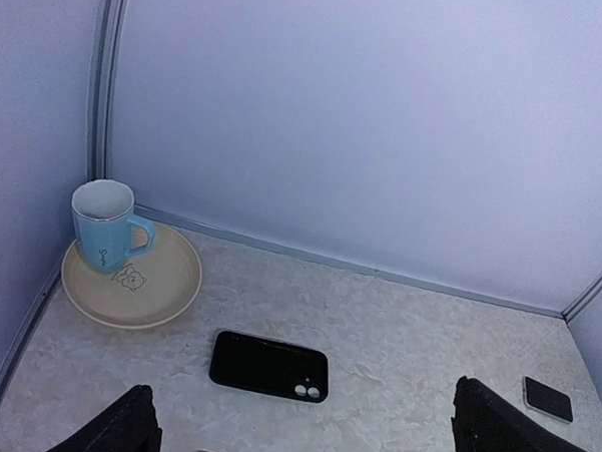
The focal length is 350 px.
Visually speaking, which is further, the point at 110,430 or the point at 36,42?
the point at 36,42

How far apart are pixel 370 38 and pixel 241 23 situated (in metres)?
0.167

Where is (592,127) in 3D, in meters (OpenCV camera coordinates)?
(0.521, -0.178, 0.465)

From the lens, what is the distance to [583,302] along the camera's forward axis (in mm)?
747

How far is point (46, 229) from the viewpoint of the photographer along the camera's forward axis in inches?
16.18

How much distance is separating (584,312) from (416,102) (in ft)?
2.647

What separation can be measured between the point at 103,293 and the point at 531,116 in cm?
68.9

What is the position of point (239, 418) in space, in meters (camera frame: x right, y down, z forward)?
(-0.071, 0.222, 0.363)

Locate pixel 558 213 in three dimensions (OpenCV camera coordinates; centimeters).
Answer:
(52.3, -2.6, 58.8)

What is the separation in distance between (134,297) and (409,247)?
477 millimetres

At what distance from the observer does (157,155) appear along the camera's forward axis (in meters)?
0.524

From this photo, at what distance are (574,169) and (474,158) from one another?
23.3cm

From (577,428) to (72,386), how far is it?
2.827ft

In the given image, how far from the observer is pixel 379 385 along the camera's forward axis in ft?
1.500

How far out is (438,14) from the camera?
385 mm

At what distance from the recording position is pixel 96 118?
46.0 cm

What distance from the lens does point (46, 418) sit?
27.2 cm

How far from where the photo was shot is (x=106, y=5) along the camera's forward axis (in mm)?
353

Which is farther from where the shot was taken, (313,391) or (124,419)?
(313,391)

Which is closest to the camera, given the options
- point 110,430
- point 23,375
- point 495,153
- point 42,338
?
point 110,430

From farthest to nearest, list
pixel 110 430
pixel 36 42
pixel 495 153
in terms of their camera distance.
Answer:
1. pixel 495 153
2. pixel 36 42
3. pixel 110 430

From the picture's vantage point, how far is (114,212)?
428 mm

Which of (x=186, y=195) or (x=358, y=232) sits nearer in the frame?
(x=186, y=195)
